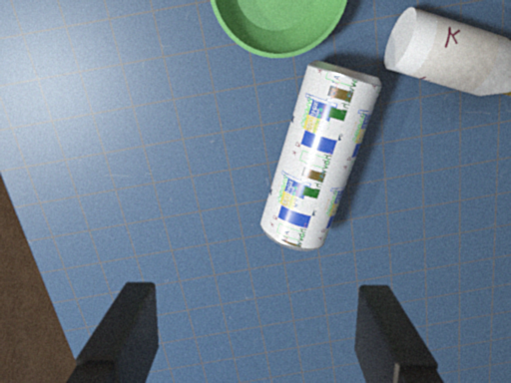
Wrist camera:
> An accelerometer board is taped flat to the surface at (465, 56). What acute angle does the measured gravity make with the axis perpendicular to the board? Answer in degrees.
0
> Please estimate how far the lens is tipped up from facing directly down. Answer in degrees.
21
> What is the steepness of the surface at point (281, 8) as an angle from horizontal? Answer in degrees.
0
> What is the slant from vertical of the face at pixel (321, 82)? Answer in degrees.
46
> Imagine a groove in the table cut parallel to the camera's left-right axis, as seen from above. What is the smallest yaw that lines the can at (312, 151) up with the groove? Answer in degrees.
75
